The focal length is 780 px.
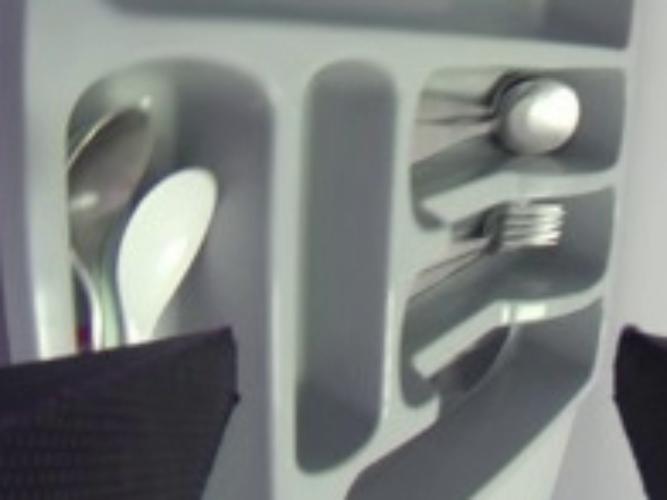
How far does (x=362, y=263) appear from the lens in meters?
0.240

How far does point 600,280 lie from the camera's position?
411 millimetres

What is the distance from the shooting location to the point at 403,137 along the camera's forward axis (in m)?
0.227

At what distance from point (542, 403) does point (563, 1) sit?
0.736ft

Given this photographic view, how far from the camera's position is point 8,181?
0.143 m

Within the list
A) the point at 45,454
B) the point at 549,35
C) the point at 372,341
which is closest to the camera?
the point at 45,454

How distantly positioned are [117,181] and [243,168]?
32mm

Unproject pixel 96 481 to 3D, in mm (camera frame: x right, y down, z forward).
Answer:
(-25, 24, 75)

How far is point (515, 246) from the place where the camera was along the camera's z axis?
418 millimetres

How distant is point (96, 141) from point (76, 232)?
2.3 cm

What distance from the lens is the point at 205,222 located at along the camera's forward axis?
0.655 feet

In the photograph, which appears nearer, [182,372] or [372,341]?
[182,372]

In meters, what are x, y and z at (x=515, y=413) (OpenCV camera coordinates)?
(0.092, 0.086, 0.389)

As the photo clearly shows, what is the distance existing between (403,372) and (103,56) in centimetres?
17.6

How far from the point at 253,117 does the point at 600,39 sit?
0.900ft

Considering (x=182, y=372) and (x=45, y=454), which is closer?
(x=45, y=454)

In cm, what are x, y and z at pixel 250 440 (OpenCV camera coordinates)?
(-2.4, 5.4, 21.4)

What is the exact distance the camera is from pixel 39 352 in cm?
15.1

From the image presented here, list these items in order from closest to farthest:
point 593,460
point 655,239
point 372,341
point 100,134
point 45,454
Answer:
point 45,454 < point 100,134 < point 372,341 < point 655,239 < point 593,460

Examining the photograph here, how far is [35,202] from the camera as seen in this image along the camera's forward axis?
0.143 m

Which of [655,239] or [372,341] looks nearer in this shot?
[372,341]

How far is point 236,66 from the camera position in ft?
0.570

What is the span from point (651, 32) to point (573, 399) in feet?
1.209
